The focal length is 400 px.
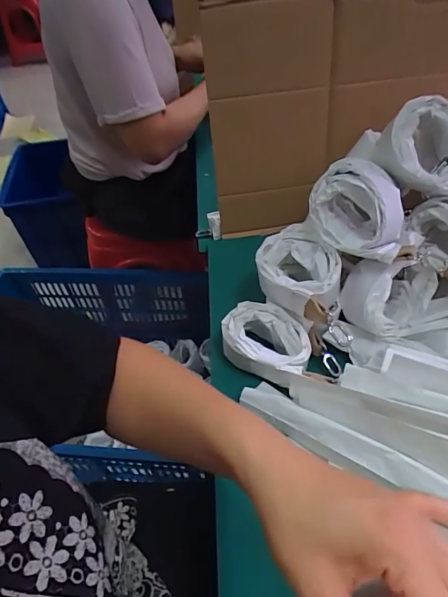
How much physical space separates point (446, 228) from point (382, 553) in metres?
0.422

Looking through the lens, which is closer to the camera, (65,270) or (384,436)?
(384,436)

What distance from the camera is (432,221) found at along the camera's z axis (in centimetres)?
49.1

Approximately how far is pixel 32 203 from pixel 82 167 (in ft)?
2.071

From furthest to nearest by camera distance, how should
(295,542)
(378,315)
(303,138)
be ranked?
1. (303,138)
2. (378,315)
3. (295,542)

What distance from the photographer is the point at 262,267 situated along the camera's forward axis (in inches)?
18.68

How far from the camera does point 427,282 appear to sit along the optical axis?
0.477 m

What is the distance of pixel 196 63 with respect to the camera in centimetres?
104.8

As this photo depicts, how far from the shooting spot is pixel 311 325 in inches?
18.55

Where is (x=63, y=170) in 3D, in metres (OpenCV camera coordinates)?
(-0.557, -0.445, 1.389)

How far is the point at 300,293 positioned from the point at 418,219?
18.9 centimetres

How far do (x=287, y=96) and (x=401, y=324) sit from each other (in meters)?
0.350

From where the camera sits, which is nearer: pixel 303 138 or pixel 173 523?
pixel 173 523

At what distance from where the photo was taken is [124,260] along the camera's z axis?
3.819 feet

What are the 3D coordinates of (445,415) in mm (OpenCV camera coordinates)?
(195, 103, 353)

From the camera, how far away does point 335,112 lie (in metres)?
0.632

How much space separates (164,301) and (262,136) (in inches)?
23.08

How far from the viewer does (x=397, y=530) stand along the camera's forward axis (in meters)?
0.188

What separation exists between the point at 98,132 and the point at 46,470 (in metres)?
0.780

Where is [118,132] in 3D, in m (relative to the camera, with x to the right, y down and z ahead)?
(-0.212, -0.334, 0.802)

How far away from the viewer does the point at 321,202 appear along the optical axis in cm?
45.7

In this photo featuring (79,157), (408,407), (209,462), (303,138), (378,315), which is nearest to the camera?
(209,462)
